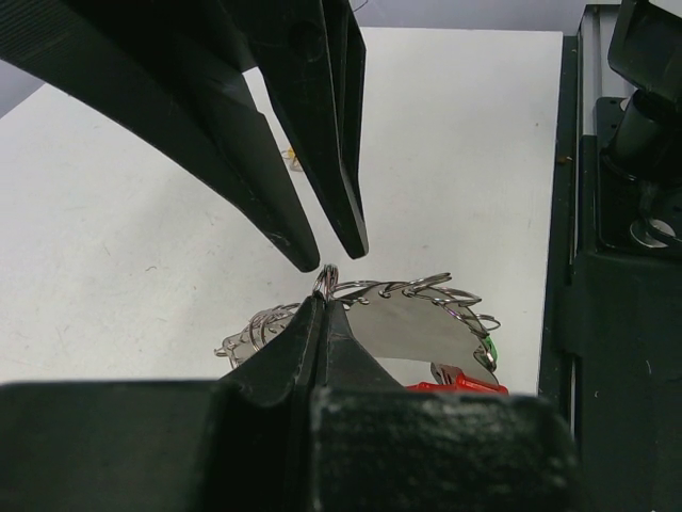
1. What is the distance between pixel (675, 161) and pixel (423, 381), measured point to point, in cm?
~26.2 centimetres
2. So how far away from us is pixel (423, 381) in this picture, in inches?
~10.4 inches
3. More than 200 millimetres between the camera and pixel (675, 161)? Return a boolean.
true
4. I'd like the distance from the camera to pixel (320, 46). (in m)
~0.095 metres
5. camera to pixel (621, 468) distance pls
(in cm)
~23.3 centimetres
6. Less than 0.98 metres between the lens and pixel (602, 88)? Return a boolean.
true
